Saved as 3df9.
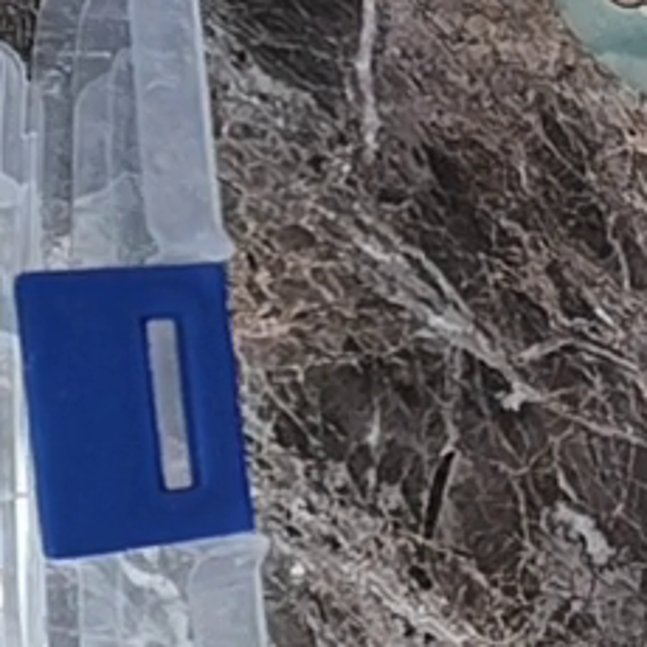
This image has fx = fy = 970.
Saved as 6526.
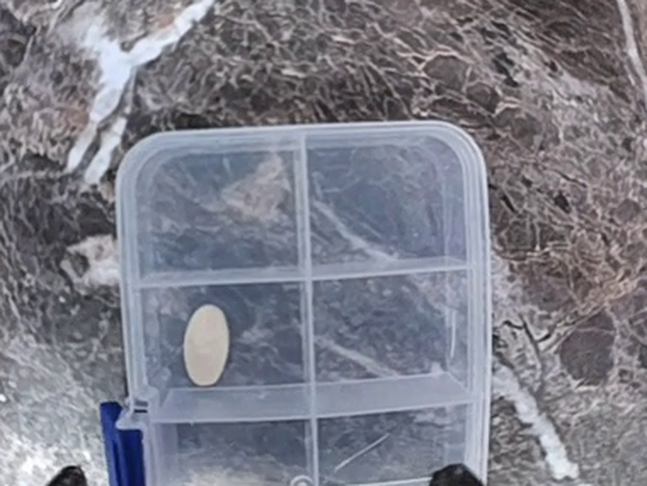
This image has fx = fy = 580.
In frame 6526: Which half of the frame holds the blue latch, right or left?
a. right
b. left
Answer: b.
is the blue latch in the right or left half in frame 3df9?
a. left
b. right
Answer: a.
